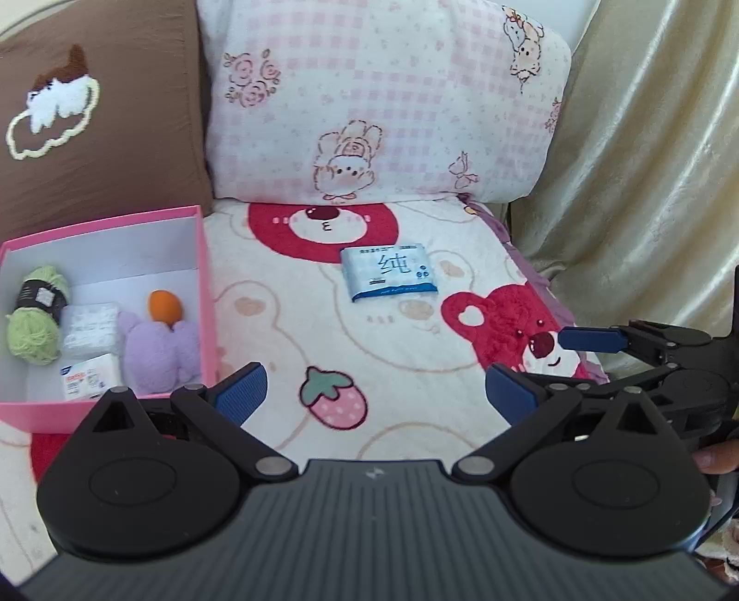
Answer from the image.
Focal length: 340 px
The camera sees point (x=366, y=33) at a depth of 0.35 metres.
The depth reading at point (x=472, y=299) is 0.47 metres.
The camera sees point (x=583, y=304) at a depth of 0.70 metres.
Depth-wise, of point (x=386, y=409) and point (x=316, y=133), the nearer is point (x=386, y=409).
